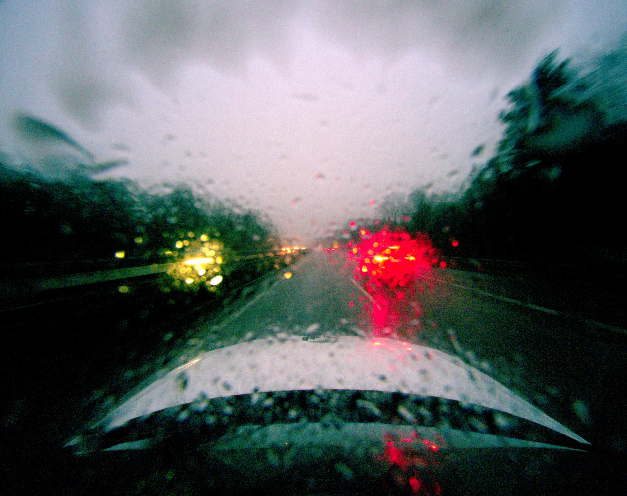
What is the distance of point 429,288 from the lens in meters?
8.66

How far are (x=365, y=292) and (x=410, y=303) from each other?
173 centimetres

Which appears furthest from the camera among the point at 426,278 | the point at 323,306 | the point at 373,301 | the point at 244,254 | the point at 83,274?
the point at 244,254

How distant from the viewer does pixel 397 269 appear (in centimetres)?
892

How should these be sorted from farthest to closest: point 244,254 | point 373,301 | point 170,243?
point 170,243, point 244,254, point 373,301

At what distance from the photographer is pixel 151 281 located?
5.26 meters

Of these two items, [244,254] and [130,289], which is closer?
[130,289]

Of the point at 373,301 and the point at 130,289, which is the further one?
the point at 373,301

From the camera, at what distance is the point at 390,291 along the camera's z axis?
27.9 feet

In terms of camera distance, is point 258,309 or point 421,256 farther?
point 421,256

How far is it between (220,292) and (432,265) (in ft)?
24.8

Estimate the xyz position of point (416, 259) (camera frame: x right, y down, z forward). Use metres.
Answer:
(3.74, 0.49, 8.92)

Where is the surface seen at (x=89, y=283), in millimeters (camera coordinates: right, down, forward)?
(-4512, 722, 4638)

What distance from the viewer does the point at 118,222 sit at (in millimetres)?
37344

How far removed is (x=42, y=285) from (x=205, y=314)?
2760 mm

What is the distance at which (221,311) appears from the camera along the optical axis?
5.83m

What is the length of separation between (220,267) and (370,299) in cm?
643

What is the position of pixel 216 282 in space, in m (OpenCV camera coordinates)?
(-4.11, 1.45, 9.48)

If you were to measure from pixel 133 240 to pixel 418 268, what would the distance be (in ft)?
146

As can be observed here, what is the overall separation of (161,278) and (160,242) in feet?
152

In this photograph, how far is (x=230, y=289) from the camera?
8.07m

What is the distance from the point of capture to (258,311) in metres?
5.84

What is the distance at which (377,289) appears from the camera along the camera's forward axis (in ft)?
28.2
